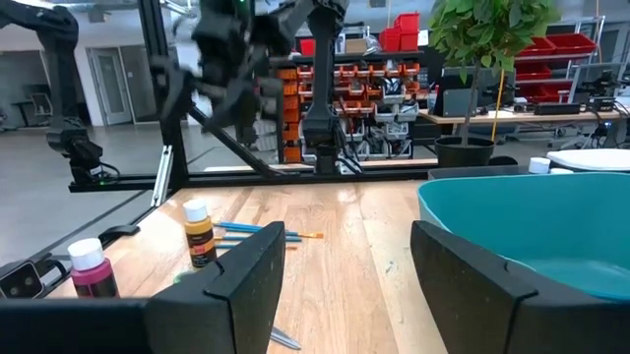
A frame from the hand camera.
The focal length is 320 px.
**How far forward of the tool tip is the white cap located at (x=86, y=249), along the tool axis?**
In the gripper's forward direction, the gap from the tips to the white cap located at (x=86, y=249) measures 0.127 meters.

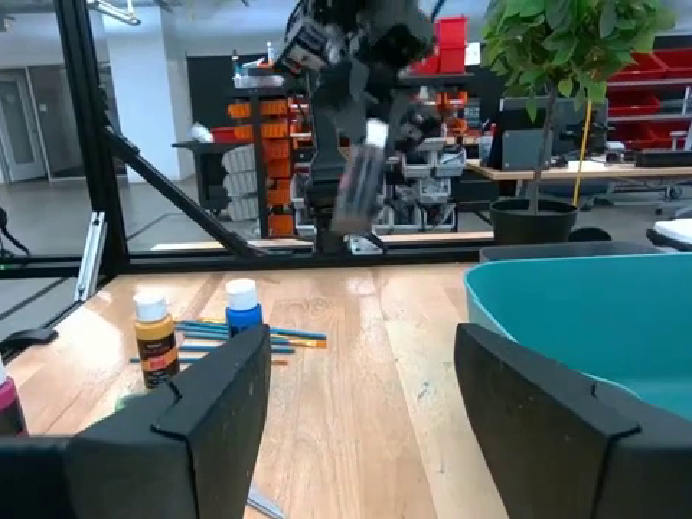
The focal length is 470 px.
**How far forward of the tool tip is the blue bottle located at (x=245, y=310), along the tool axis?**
In the gripper's forward direction, the gap from the tips to the blue bottle located at (x=245, y=310) measures 0.279 meters.

